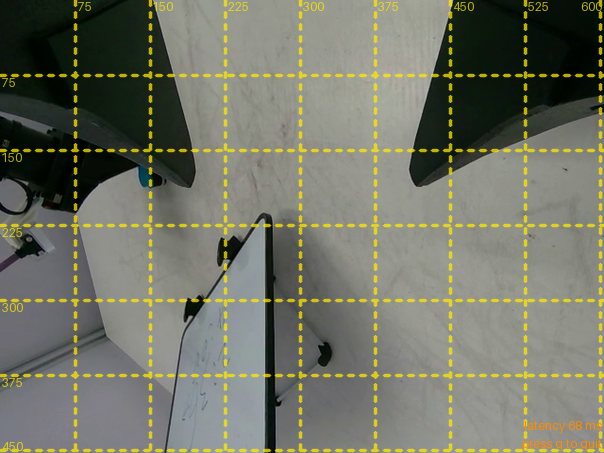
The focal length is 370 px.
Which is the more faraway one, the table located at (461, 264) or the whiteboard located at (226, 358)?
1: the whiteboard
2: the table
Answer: 1
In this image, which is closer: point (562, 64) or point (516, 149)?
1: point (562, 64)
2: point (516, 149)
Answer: 1
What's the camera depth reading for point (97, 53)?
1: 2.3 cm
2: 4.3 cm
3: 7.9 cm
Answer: 3
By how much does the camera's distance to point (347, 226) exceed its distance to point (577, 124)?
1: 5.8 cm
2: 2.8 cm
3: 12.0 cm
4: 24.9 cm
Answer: 3
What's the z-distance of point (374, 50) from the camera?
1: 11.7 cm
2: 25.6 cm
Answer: 2
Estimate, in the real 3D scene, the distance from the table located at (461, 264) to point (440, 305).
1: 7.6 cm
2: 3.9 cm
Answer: 2
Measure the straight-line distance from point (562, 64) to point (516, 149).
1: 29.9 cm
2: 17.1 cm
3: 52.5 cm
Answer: 2
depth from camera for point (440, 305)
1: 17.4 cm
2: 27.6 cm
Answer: 2
